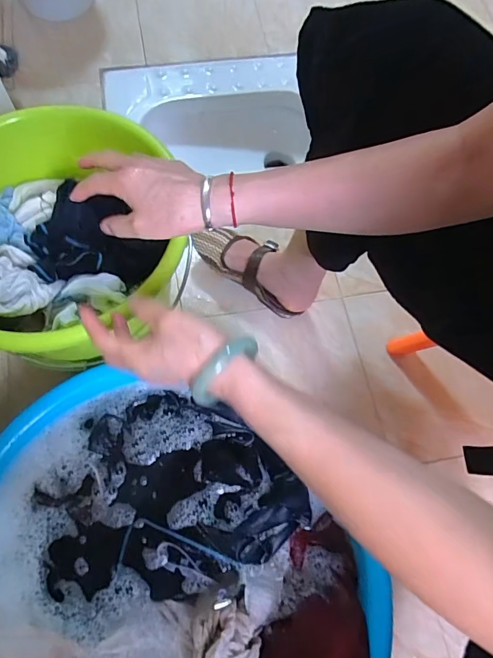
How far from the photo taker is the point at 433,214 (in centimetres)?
35.4

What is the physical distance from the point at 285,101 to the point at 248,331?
1.984 ft

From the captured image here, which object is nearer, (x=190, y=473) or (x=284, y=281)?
(x=190, y=473)

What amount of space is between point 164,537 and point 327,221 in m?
0.409

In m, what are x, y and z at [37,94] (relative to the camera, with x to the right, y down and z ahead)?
(-0.464, -0.521, 0.873)

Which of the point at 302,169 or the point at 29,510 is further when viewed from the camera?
the point at 29,510

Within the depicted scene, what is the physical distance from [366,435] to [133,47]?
105.0 centimetres

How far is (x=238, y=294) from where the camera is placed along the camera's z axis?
30.85 inches

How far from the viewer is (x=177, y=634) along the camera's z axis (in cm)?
49.3

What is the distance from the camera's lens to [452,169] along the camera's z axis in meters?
0.328

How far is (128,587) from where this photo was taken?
499 mm

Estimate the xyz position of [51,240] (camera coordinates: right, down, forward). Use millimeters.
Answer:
(-245, -113, 509)

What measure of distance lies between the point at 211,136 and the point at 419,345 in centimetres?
66.7

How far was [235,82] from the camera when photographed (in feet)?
3.151

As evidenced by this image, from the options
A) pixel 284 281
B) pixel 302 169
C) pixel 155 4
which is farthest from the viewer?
pixel 155 4

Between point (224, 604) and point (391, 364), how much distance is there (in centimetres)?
46.5

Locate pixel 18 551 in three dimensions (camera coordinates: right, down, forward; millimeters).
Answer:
(-263, 253, 489)

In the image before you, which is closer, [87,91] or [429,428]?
[429,428]

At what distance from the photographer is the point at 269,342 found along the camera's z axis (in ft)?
2.429

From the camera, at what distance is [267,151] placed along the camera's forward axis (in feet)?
3.395

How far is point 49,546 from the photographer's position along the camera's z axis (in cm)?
49.9

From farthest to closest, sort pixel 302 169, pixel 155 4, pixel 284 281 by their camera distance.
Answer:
pixel 155 4 → pixel 284 281 → pixel 302 169

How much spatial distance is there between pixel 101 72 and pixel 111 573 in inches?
37.83
